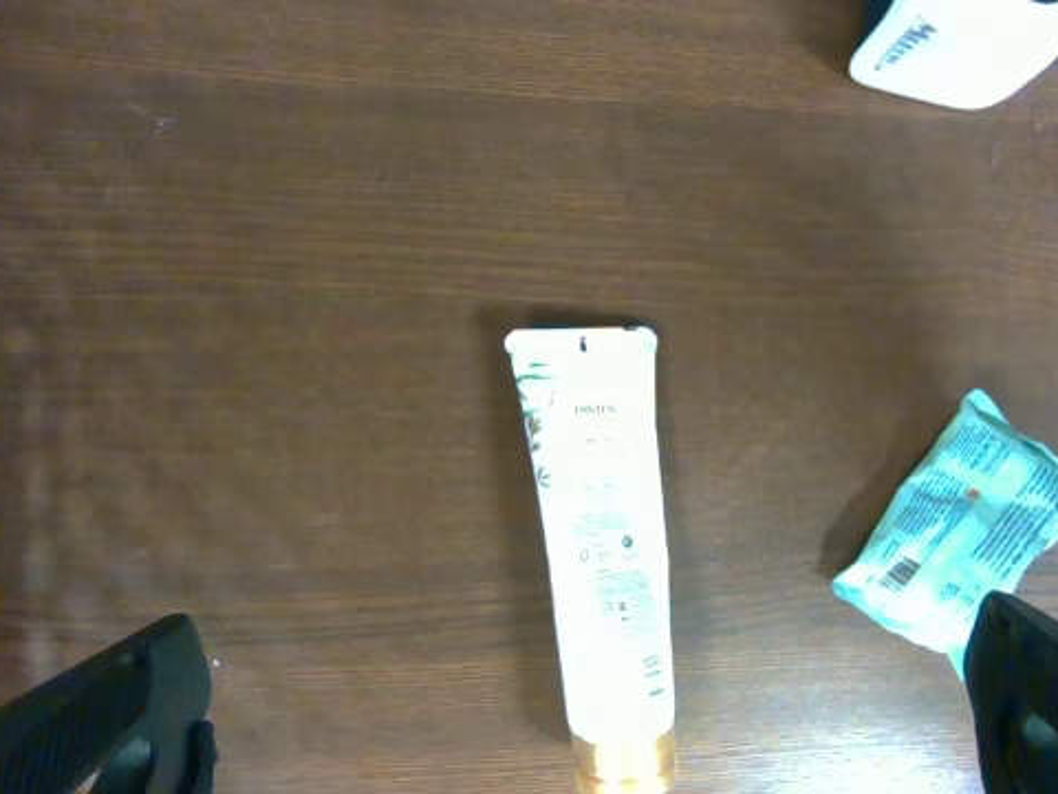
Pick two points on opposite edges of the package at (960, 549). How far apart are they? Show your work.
Real size: about 11.8 cm
Edges: (898, 632), (1040, 444)
Size in pixels = sqrt((1040 - 898)^2 + (632 - 444)^2) = 236 px
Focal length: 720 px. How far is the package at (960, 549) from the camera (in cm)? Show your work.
Distance from the camera = focal length * real size / size in pixels = 720 * 11.8 / 236 = 36.0 cm
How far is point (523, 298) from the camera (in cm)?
35.8
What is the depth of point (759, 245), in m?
0.375
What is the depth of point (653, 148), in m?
0.369
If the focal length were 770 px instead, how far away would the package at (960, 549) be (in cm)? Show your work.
Distance from the camera = focal length * real size / size in pixels = 770 * 11.8 / 236 = 38.5 cm
